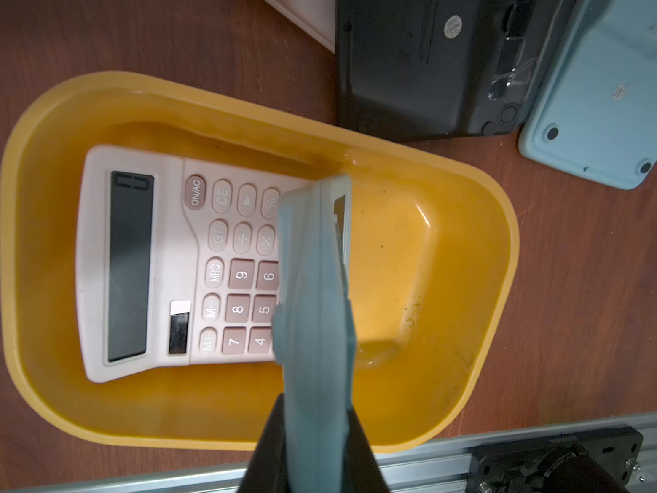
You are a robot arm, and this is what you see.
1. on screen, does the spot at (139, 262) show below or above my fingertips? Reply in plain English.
In the camera image, the spot at (139, 262) is above the fingertips.
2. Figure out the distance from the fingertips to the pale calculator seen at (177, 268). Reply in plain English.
Straight-line range from the fingertips to the pale calculator seen at (177, 268): 11.4 cm.
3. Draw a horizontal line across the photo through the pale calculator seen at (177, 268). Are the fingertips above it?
No.
